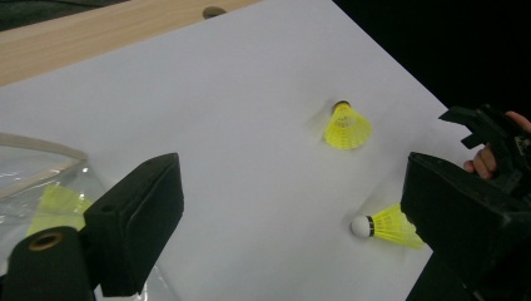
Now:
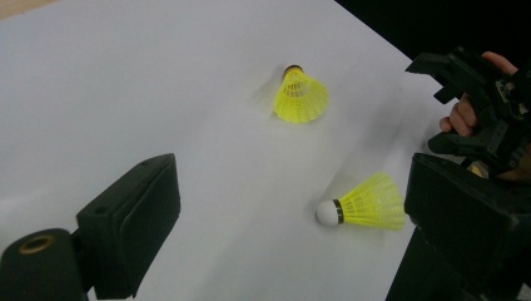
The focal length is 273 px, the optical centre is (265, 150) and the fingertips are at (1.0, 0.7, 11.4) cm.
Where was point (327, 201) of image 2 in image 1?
[361, 216]
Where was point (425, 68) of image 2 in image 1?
[455, 118]
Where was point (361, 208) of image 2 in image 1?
[389, 226]
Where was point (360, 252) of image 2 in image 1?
[384, 263]
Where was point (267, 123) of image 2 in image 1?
[315, 146]
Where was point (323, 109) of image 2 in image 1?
[364, 140]
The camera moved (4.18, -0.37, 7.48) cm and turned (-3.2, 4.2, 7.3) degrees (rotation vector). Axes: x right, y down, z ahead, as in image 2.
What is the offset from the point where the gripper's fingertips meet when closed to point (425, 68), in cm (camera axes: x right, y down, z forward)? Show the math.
Same point in image 1: (455, 118)
Lens distortion: small
Without the rotation = (455, 118) rotated by (3.2, -4.2, -7.3) degrees = (422, 82)
Shift in y = 82 - 68 = 14 px
Pixels from centre = 82 - 150 = -68 px
Depth = (focal length · move down - pixels from centre · move ahead) / shift = (273 · (-0.37) - (-68) · 7.48) / 14 = (-101.01 - (-508.64)) / 14 = 407.63 / 14 = 29.1 cm
Right of the camera ≈ 17.2 cm
Down from the camera ≈ -8.9 cm
From the fingertips = (right, down, depth) - fingertips = (17.2, -8.9, 29.1) - (1.0, 0.7, 11.4) = (16.2, -9.6, 17.7) cm
Between the fingers? no
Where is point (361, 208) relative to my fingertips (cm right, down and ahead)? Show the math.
Same point in image 1: (389, 226)
Lens distortion: small
Without the rotation = (389, 226) rotated by (3.2, -4.2, -7.3) degrees = (372, 193)
Shift in y = 193 - 208 = -15 px
Pixels from centre = 193 - 150 = 43 px
Depth = (focal length · move down - pixels from centre · move ahead) / shift = (273 · (-0.37) - 43 · 7.48) / (-15) = (-101.01 - 321.64) / (-15) = -422.65 / (-15) = 28.2 cm
Right of the camera = (x - centre x) · depth / focal length = (361 - 265) · 28.2 / 273 = 9.9 cm
Down from the camera = (y - centre y) · depth / focal length = (208 - 150) · 28.2 / 273 = 6.0 cm
From the fingertips = (right, down, depth) - fingertips = (9.9, 6.0, 28.2) - (1.0, 0.7, 11.4) = (8.9, 5.3, 16.8) cm
Between the fingers? no
